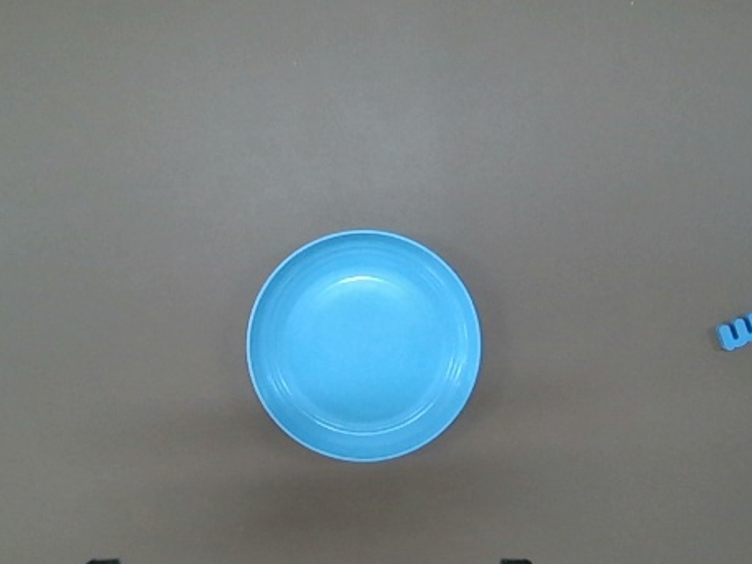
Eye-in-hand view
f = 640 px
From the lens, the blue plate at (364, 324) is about 55.4 cm away.
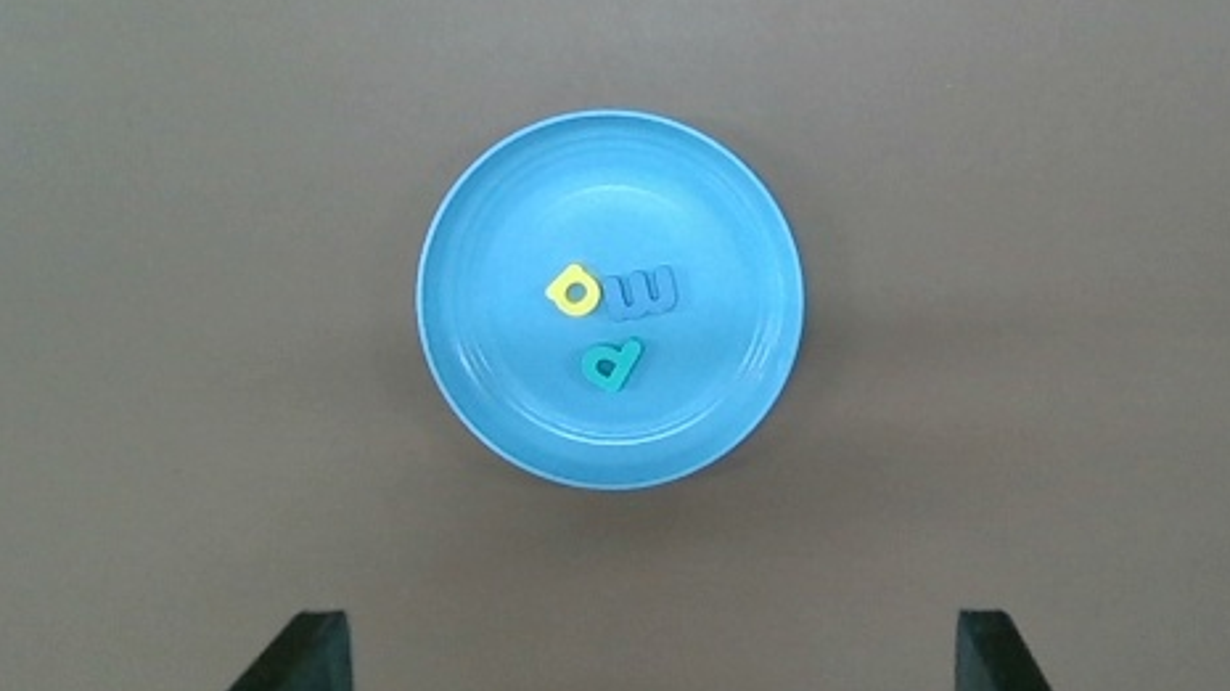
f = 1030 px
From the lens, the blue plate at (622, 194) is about 53.7 cm away.
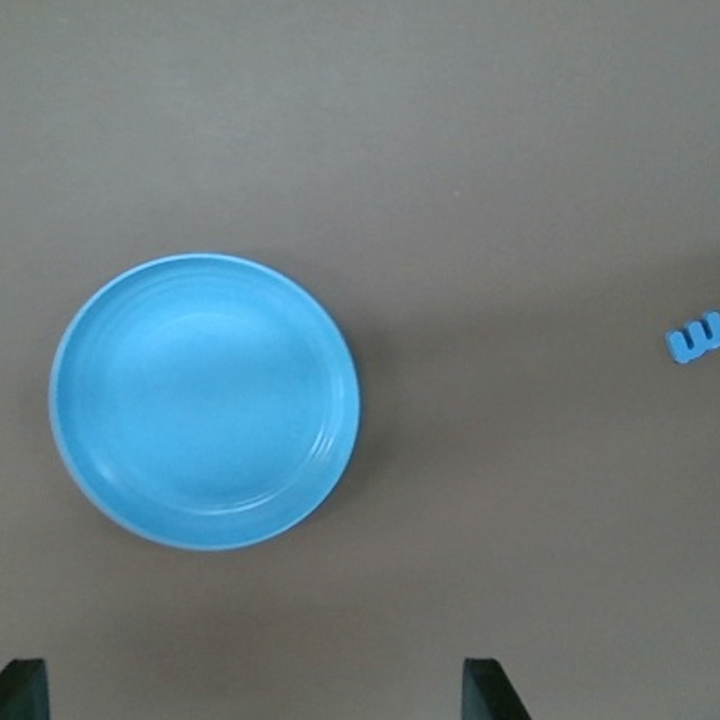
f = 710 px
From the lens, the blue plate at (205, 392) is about 46.8 cm away.
